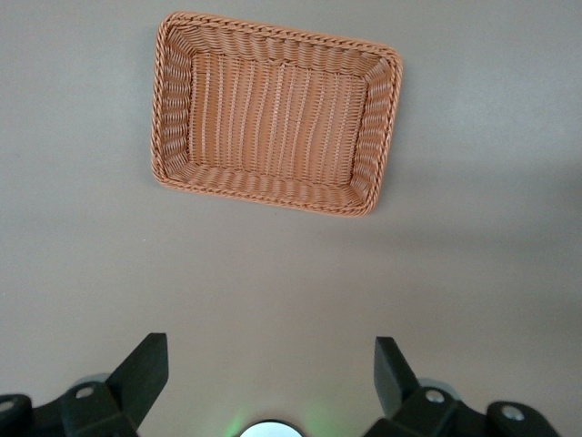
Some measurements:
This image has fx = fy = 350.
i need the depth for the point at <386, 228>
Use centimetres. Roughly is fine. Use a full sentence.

The point at <386, 228> sits 60 cm from the camera.

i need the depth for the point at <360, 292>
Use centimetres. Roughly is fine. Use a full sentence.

The point at <360, 292> sits 63 cm from the camera.

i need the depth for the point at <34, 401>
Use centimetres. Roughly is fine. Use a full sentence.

The point at <34, 401> sits 70 cm from the camera.

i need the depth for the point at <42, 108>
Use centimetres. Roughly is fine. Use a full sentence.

The point at <42, 108> sits 56 cm from the camera.

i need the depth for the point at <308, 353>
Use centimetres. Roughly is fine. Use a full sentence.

The point at <308, 353> sits 66 cm from the camera.

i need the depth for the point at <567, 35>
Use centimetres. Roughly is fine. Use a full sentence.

The point at <567, 35> sits 53 cm from the camera.

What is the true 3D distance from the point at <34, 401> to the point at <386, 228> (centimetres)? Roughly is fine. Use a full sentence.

A straight line from the point at <34, 401> to the point at <386, 228> would be 77 cm long.

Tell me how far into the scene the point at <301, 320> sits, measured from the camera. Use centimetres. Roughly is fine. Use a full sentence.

The distance from the camera to the point at <301, 320> is 65 cm.

